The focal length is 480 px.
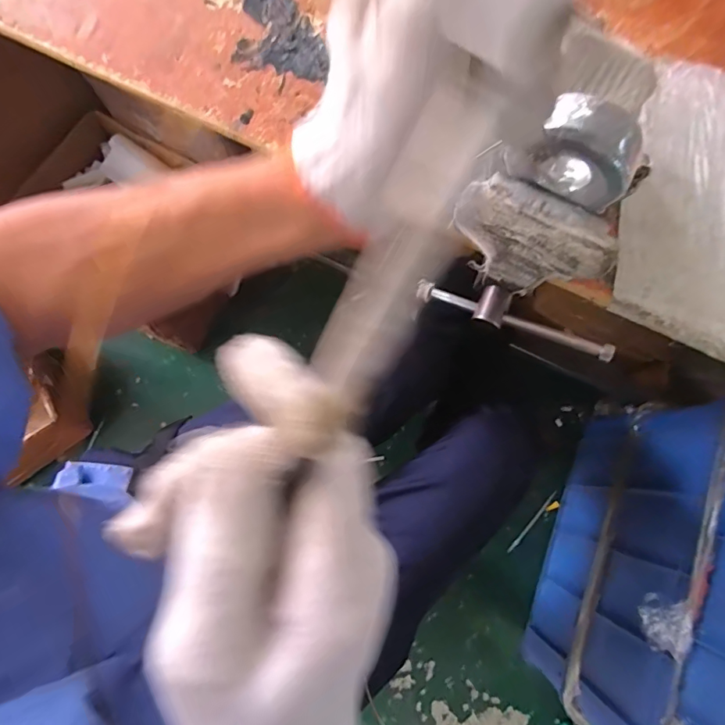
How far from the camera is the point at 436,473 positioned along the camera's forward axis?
53.5 cm

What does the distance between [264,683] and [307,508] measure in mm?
53

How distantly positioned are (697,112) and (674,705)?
70.5cm

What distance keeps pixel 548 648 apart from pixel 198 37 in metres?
1.21

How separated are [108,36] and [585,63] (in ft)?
1.44

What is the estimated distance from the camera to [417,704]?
1024 mm

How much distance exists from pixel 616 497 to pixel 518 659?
1.422ft

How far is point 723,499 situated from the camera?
65.7 centimetres

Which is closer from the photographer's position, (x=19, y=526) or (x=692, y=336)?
(x=19, y=526)

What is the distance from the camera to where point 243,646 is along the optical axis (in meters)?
0.14

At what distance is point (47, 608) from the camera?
0.901 ft

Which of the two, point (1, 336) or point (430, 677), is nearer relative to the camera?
point (1, 336)

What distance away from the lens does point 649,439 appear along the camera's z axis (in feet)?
2.91

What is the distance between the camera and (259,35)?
0.47 metres

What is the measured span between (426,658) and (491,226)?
3.433 feet

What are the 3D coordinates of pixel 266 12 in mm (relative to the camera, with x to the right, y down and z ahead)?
(-97, -350, 477)

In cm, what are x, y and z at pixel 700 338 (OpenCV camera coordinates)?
(30.6, -2.2, 43.1)

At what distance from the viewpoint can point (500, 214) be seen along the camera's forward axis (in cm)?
31.3

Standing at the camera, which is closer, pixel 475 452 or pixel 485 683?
pixel 475 452

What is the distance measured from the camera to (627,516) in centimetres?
87.7

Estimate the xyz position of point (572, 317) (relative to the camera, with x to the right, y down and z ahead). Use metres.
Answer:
(0.439, -0.094, 0.997)

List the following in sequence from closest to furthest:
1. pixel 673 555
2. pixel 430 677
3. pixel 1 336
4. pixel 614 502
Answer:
pixel 1 336 → pixel 673 555 → pixel 614 502 → pixel 430 677

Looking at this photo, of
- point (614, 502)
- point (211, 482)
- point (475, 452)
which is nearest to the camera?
point (211, 482)
